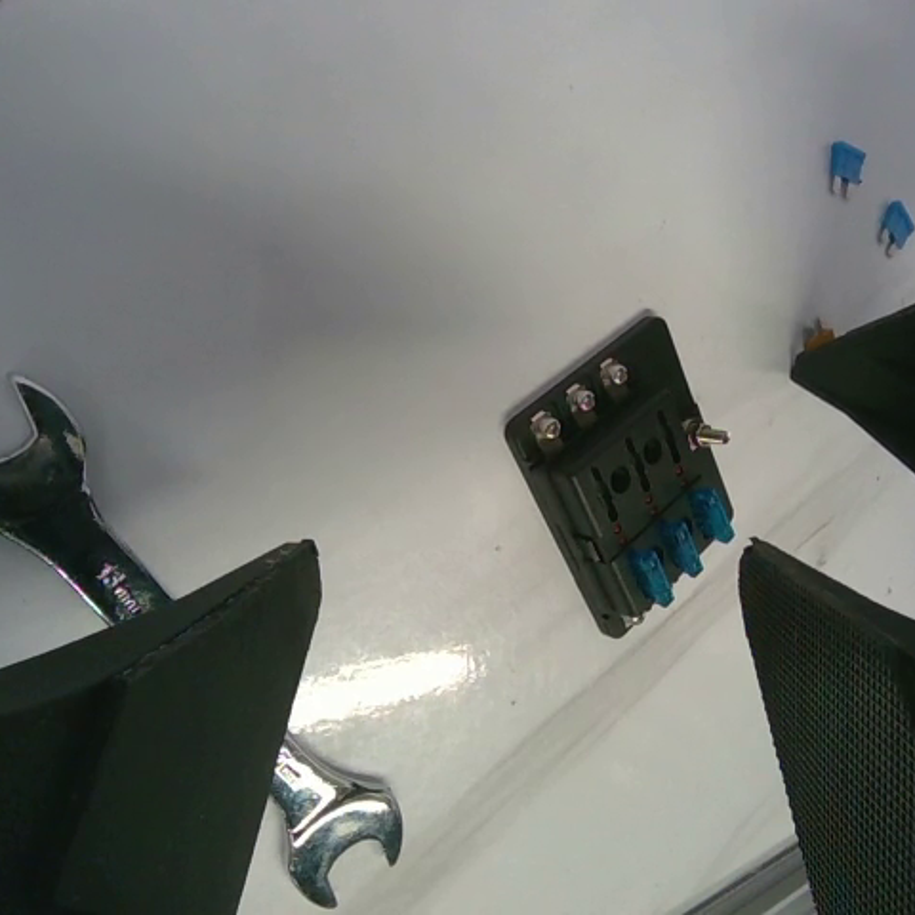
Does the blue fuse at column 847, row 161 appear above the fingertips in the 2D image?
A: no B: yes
B
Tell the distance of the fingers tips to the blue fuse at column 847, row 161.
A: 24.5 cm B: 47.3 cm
A
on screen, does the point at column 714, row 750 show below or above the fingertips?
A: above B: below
B
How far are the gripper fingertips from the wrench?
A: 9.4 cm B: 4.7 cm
A
